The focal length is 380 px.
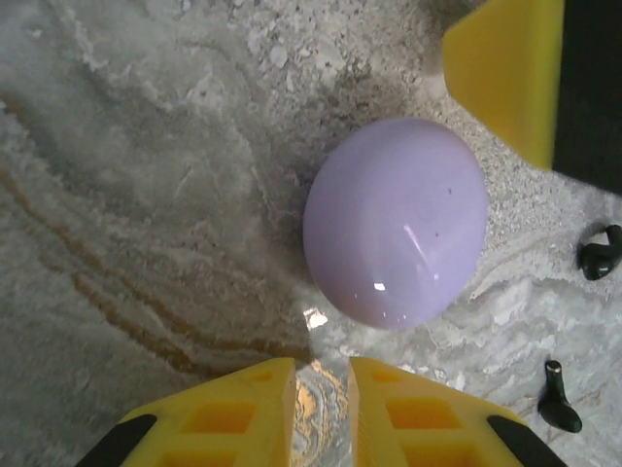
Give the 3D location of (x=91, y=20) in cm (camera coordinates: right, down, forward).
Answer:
(-3.6, -3.4, 6.1)

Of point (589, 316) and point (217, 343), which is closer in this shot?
point (217, 343)

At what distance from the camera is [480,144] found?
11.8 cm

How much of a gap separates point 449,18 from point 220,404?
0.11 metres

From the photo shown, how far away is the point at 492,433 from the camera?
0.192 feet

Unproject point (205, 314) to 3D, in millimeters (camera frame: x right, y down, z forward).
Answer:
(-24, 17, 81)

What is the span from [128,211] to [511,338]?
0.483ft

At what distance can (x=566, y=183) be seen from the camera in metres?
0.15

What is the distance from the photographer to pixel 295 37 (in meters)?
0.08

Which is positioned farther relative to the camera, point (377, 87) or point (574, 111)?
point (377, 87)

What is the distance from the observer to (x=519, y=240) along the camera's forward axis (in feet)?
0.46

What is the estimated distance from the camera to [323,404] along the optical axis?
105 mm

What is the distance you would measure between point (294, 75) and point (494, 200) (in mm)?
82

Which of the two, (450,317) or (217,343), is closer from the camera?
(217,343)

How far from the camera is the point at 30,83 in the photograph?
2.30 inches

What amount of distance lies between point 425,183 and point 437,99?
1.49 inches

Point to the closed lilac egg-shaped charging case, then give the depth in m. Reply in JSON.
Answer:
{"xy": [396, 222], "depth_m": 0.077}

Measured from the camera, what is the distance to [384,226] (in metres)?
0.08
